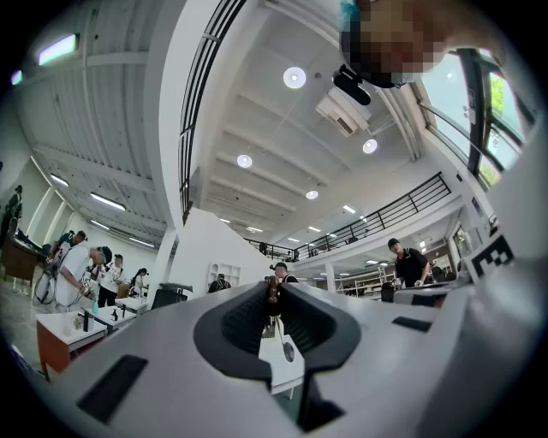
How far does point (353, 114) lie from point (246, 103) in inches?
139.89

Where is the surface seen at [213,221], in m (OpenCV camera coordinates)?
(-2.249, 0.086, 4.622)

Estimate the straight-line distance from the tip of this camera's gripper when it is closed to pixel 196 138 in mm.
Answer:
4226

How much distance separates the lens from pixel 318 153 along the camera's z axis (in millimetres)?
5279

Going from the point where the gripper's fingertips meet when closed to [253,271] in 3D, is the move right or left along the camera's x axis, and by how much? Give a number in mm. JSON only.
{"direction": "left", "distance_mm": 717}

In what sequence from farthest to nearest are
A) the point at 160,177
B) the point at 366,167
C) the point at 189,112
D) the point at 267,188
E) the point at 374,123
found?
the point at 267,188 > the point at 366,167 > the point at 374,123 > the point at 189,112 > the point at 160,177

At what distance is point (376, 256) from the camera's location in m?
5.245

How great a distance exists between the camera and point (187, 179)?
10.445ft

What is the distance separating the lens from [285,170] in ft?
20.623

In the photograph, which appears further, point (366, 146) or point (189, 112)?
point (366, 146)

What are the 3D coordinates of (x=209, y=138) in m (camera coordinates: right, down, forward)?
(-2.003, -2.536, 3.430)

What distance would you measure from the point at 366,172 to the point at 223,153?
22.200ft

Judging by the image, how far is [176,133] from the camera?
1342 millimetres

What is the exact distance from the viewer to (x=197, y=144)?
3230 mm

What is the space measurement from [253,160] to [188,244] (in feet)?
14.975

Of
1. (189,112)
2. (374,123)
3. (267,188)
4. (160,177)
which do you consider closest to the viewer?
(160,177)

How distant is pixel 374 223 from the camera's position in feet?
14.685

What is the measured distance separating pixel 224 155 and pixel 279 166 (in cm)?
267.3

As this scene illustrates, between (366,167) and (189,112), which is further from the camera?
(366,167)

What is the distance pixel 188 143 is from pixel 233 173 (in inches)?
165.75

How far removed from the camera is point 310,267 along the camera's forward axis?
6.518 metres

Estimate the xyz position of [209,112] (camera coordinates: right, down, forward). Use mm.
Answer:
(-1765, -2947, 2758)

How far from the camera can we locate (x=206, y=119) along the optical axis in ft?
9.579

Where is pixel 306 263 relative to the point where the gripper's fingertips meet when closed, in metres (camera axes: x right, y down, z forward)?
(1.813, 2.397, 6.573)

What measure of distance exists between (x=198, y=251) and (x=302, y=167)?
5.543m

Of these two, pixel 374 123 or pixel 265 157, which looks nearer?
pixel 374 123

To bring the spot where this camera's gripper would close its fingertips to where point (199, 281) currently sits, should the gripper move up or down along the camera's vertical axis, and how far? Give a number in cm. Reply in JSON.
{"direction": "down", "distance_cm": 187.0}
